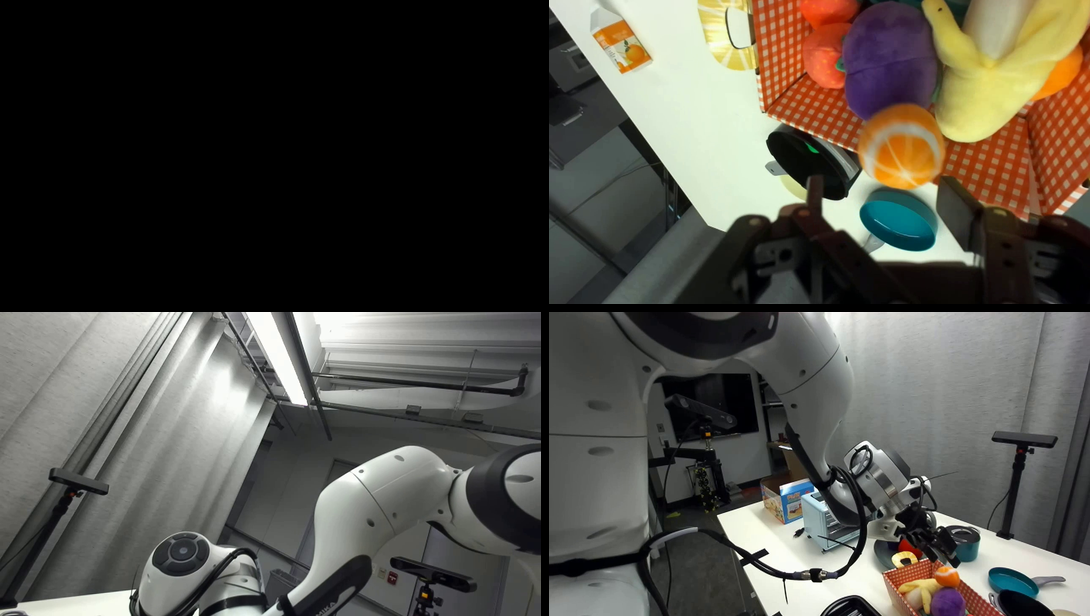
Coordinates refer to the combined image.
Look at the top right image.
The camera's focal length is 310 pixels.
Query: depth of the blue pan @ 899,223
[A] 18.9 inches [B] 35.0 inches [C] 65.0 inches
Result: A
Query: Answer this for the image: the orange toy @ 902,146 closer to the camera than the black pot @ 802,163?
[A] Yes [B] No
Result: A
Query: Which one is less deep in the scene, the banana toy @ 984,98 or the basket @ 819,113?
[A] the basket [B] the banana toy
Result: B
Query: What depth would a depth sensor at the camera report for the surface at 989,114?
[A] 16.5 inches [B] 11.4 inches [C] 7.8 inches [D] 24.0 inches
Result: C
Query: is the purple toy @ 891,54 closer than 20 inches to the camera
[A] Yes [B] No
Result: A
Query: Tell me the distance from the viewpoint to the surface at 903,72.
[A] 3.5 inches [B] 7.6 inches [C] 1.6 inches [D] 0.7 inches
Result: B
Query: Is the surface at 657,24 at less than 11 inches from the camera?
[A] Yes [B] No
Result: B
